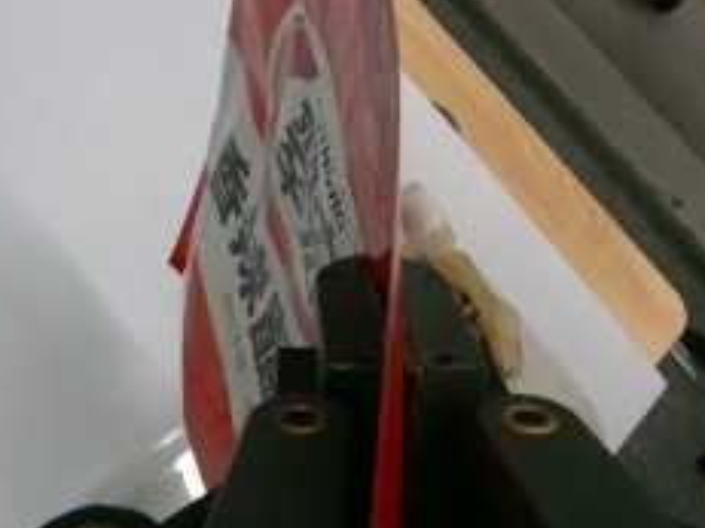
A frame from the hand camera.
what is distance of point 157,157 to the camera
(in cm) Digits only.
40.5
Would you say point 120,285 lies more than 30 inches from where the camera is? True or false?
false
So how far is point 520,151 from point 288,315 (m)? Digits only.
0.429
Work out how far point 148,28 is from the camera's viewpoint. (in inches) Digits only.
17.4
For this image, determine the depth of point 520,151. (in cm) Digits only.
55.0
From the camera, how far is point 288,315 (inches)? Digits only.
6.4
